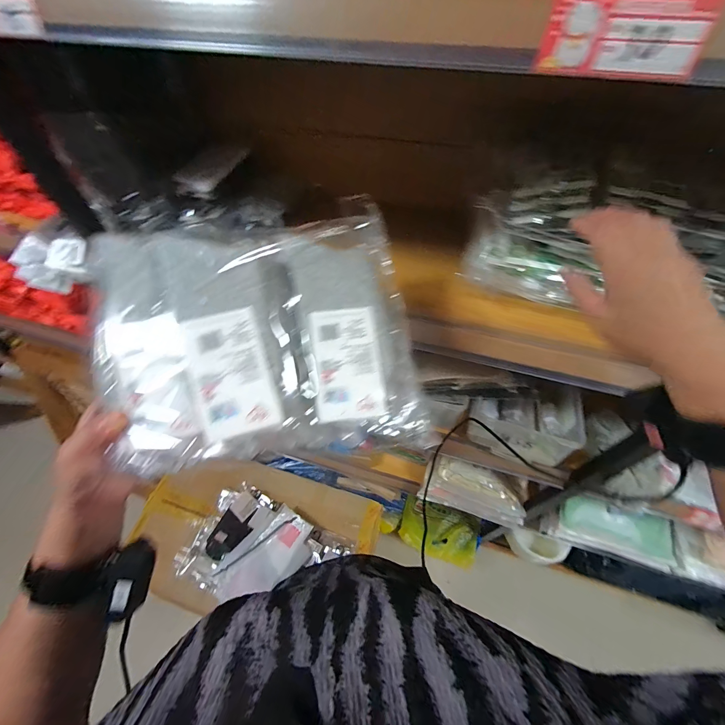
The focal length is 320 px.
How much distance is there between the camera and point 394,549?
1.177 meters

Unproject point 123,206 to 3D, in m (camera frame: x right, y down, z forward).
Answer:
(-0.376, -0.245, 0.496)

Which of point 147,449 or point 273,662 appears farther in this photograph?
point 147,449

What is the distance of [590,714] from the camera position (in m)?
0.170

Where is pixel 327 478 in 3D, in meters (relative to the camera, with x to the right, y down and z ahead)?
(-0.139, 0.465, 1.258)

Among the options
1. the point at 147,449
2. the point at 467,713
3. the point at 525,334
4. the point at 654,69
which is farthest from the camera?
the point at 525,334

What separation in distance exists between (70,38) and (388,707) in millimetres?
576

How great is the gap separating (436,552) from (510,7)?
136.4cm

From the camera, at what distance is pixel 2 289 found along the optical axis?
762 millimetres

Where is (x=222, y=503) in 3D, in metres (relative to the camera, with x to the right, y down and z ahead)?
(-0.446, 0.450, 1.007)

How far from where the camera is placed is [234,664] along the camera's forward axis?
8.36 inches

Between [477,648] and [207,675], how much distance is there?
0.177 meters

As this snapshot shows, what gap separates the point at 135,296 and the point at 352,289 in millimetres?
204

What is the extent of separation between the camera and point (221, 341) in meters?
0.281

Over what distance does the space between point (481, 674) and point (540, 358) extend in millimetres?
349

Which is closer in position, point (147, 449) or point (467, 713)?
point (467, 713)

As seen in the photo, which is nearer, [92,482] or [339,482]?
[92,482]

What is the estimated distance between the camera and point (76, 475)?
27.0 cm

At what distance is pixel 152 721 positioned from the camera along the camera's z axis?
185 millimetres

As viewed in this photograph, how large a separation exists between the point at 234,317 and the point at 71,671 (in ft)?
1.214

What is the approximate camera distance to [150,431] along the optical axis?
270 millimetres

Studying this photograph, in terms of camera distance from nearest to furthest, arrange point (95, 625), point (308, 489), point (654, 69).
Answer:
point (654, 69)
point (95, 625)
point (308, 489)

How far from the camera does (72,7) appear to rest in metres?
0.280
